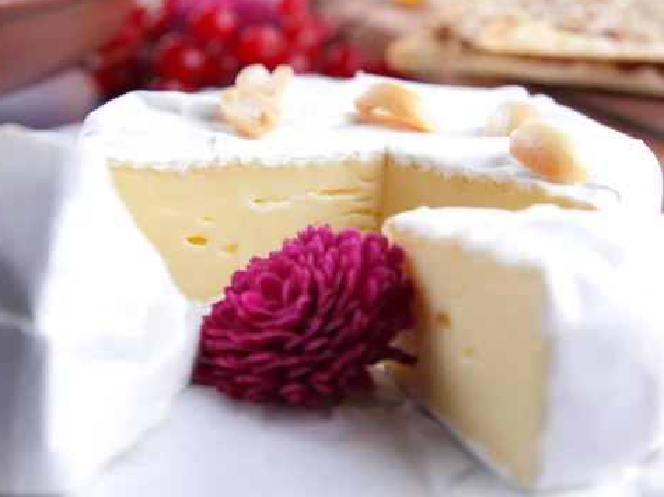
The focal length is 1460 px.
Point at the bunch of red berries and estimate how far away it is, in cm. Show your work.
Pixel: (220, 42)
Endpoints: (91, 59), (380, 62)
Apparent size = sqrt((380 - 91)**2 + (62 - 59)**2) = 289 px
Real size ~ 7.1 cm
Distance = focal length * real size / apparent size = 1460 * 7.1 / 289 = 35.9 cm
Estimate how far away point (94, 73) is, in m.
0.361
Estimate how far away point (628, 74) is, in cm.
34.3
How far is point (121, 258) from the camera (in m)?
0.219
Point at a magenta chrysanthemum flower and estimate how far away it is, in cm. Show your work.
Pixel: (307, 321)
Endpoints: (195, 380), (402, 268)
Apparent size = sqrt((402 - 195)**2 + (380 - 268)**2) = 235 px
Real size ~ 3.7 cm
Distance = focal length * real size / apparent size = 1460 * 3.7 / 235 = 23.0 cm
